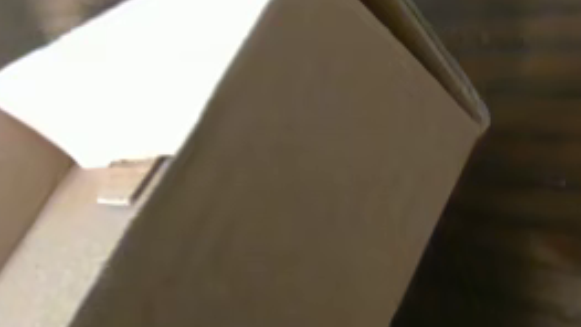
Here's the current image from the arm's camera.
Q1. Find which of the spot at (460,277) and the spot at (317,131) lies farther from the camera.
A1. spot at (460,277)

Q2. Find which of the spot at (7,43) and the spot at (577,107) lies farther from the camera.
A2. spot at (7,43)

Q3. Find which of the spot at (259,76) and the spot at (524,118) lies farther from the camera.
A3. spot at (524,118)

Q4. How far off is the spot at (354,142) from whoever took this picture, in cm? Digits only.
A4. 9.1

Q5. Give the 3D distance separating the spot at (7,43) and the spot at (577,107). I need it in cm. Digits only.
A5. 30.9

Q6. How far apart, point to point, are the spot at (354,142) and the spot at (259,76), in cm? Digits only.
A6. 1.5

